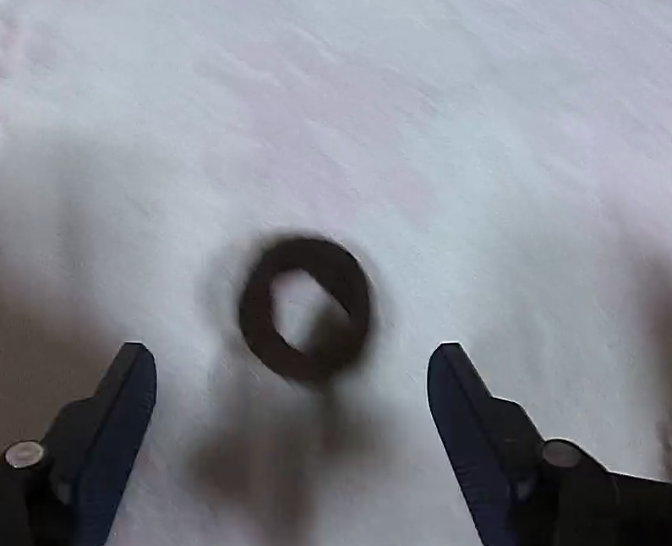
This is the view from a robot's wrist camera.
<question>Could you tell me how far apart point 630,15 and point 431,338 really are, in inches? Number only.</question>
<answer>15.9</answer>
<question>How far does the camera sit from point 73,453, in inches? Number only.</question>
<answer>3.0</answer>
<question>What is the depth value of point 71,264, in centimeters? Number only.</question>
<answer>14.6</answer>
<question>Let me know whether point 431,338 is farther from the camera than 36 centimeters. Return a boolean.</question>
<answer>False</answer>
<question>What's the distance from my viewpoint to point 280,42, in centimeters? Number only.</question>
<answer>21.3</answer>
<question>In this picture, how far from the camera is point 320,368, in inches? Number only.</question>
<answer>5.8</answer>
